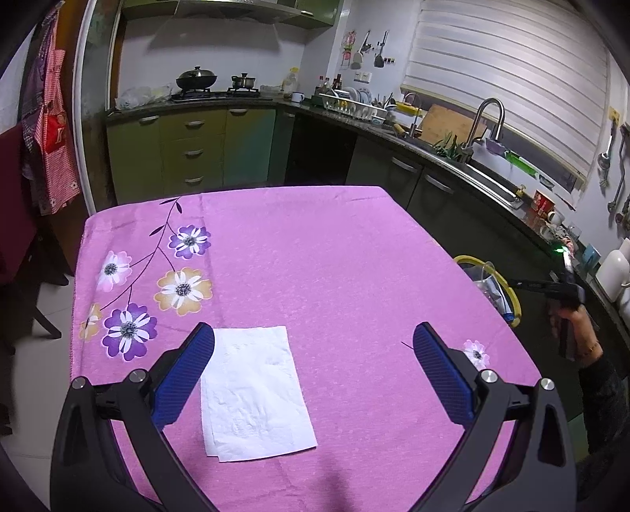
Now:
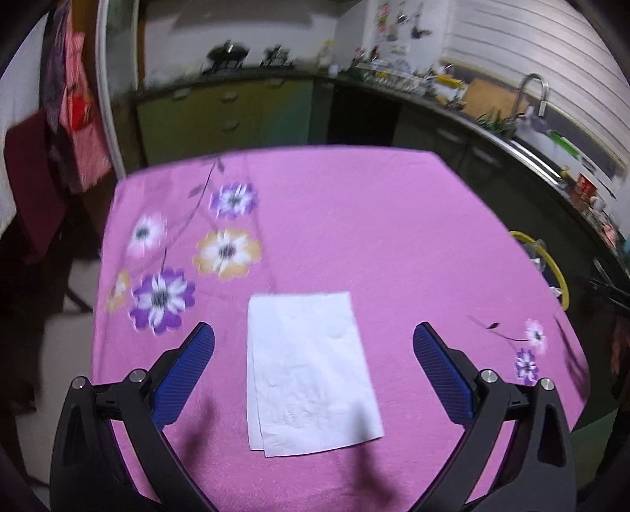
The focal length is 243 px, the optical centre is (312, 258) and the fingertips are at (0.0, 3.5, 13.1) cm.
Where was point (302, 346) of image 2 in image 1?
[245, 372]
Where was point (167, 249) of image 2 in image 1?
[132, 285]
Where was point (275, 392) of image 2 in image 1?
[224, 409]
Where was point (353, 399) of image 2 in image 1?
[289, 415]
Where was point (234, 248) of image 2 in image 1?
[189, 286]
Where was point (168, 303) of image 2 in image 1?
[135, 334]
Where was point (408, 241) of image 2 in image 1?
[345, 277]
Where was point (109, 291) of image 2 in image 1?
[83, 321]
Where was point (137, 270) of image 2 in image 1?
[107, 303]
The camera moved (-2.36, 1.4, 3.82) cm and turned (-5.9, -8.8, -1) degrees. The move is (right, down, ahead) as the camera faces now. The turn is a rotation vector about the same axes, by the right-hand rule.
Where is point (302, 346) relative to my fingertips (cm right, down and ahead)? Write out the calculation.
Match in image 1: (245, 372)
Lens distortion: too large to triangulate
Estimated depth ≈ 18.3 cm
Right of the camera ≈ -0.8 cm
Down from the camera ≈ 7.0 cm
Offset = (right, down, depth) - fingertips = (-0.8, 7.0, 18.3) - (0.0, 3.5, 13.1) = (-0.8, 3.5, 5.2) cm
Would closing now pinch that exact spot? no
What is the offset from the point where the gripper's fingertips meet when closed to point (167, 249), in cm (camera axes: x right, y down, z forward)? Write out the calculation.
Match in image 1: (132, 285)
Lens distortion: too large to triangulate
Estimated depth ≈ 23.7 cm
Right of the camera ≈ -16.3 cm
Down from the camera ≈ -1.0 cm
Offset = (right, down, depth) - fingertips = (-16.3, -1.0, 23.7) - (0.0, 3.5, 13.1) = (-16.3, -4.5, 10.6) cm
Would closing now pinch that exact spot? no
